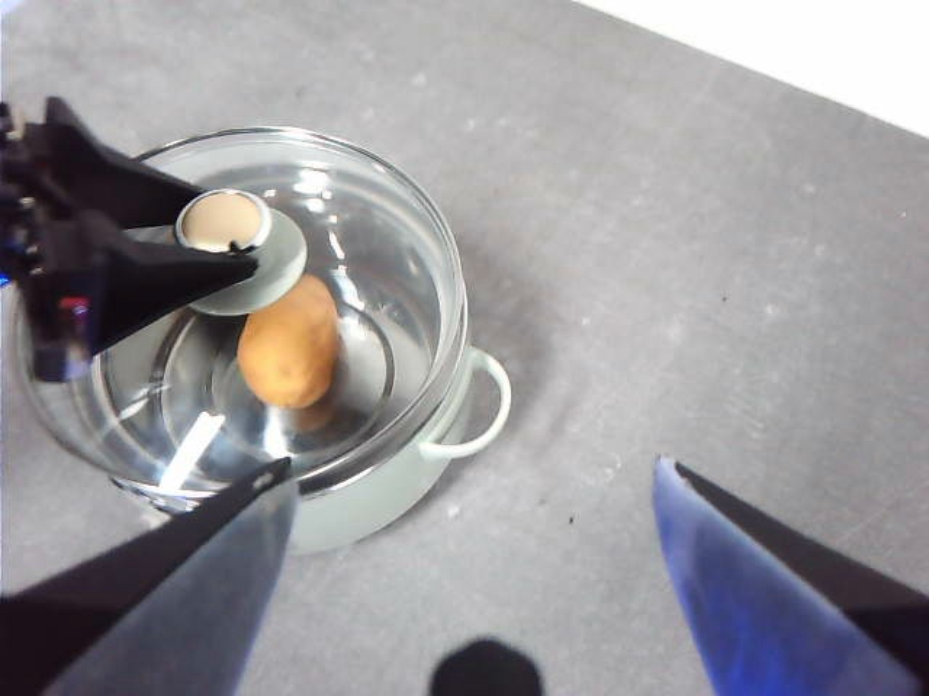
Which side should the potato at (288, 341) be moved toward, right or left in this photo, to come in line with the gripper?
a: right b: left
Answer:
a
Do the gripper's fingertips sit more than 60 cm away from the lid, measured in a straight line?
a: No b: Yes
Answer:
a
